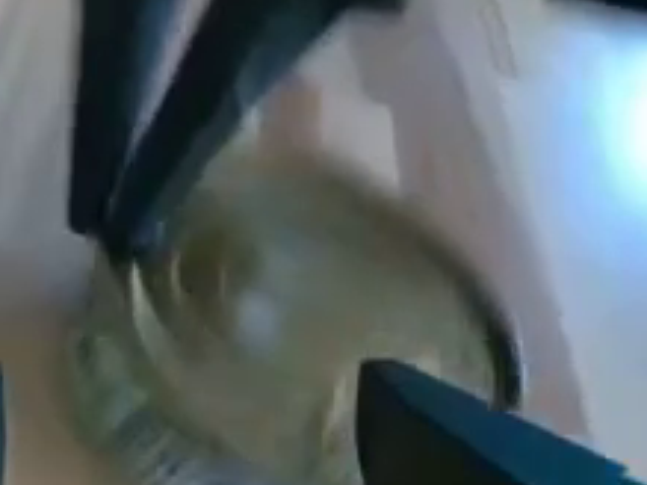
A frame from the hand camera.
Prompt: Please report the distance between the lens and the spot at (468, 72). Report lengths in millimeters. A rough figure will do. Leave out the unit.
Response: 372

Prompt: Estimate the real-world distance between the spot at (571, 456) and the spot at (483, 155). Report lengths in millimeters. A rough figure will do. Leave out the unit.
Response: 247

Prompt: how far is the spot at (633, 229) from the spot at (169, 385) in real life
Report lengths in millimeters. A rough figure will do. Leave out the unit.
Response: 197

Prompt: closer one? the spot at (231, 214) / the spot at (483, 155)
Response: spot at (231, 214)

